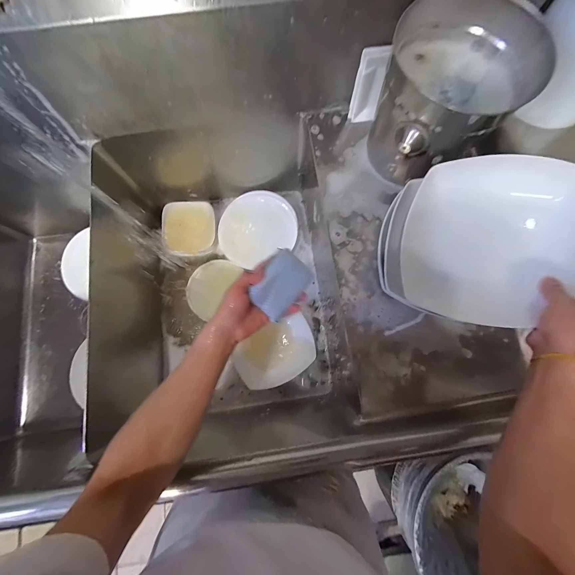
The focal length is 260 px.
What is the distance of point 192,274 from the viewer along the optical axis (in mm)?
753

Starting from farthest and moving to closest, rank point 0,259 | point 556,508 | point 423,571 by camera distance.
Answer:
1. point 0,259
2. point 423,571
3. point 556,508

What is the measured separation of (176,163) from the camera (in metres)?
0.651

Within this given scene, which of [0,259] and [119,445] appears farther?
[0,259]

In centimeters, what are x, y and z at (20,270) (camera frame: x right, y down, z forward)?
(-86.8, -5.6, 83.9)

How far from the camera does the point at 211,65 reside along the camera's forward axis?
442 mm

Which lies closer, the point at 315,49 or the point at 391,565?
the point at 315,49

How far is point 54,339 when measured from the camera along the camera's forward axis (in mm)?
803

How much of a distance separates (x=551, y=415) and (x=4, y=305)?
1.338 m

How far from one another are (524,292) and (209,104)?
2.061 ft

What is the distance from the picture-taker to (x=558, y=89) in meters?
0.424

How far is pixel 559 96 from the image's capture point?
42.9cm

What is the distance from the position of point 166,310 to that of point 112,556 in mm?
544

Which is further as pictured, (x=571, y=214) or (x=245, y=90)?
(x=245, y=90)

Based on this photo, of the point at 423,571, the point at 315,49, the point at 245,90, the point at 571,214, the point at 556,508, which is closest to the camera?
the point at 556,508

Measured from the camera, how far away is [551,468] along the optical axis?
0.253 m

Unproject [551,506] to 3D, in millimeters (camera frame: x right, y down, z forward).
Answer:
(247, 205, 241)

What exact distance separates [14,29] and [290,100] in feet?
1.359

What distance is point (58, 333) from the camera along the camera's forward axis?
80.7 centimetres

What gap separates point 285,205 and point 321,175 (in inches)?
9.48

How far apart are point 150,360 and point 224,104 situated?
2.071 ft

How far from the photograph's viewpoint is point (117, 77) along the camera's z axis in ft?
1.409

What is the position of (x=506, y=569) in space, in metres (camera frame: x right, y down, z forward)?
(0.202, 0.260, 0.238)
